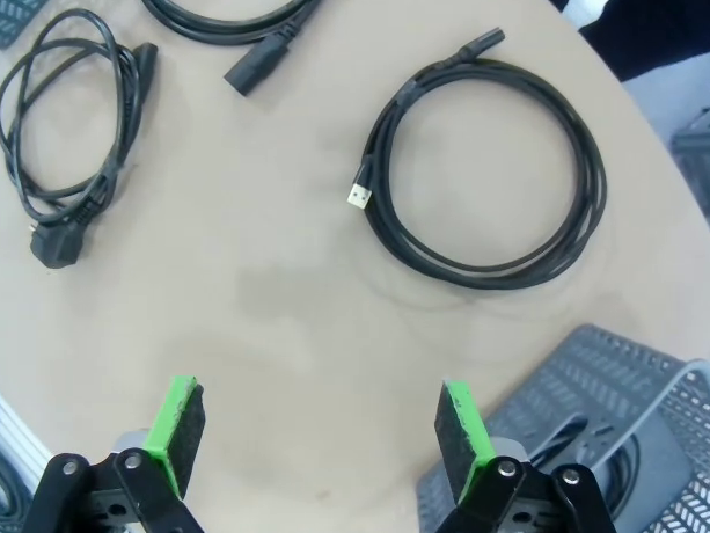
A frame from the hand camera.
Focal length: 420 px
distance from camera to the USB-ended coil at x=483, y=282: 27.4 cm
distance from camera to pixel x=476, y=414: 10.9 cm
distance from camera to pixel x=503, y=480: 8.2 cm
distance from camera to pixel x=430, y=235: 28.2 cm
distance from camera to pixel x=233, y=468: 30.7 cm
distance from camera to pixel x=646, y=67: 54.7 cm
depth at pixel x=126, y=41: 25.8 cm
